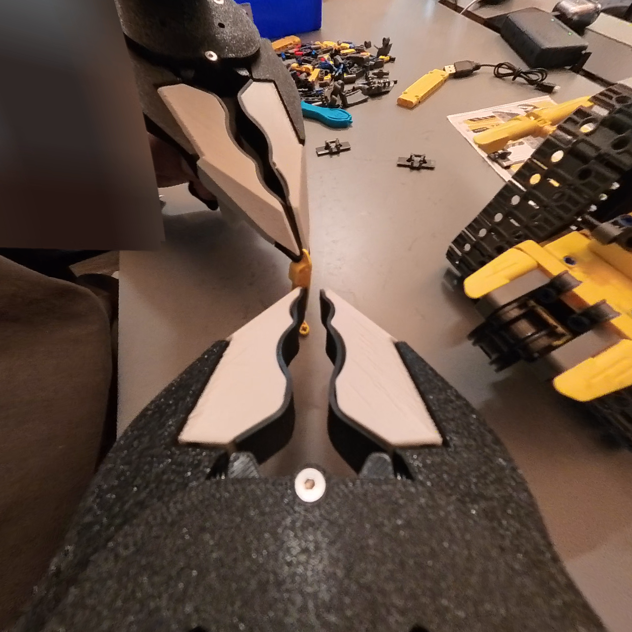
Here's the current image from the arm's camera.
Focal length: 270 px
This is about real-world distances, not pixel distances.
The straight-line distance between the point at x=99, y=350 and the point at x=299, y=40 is 54.7 cm.
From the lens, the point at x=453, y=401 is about 7.4 cm away.
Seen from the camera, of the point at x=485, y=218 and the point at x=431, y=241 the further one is the point at x=431, y=241.
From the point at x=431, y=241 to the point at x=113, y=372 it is 27.1 cm.
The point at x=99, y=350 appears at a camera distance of 18.1 cm.
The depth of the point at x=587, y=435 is 15.2 cm.
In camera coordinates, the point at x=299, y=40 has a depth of 43.2 cm.
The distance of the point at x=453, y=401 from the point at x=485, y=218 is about 14.2 cm.
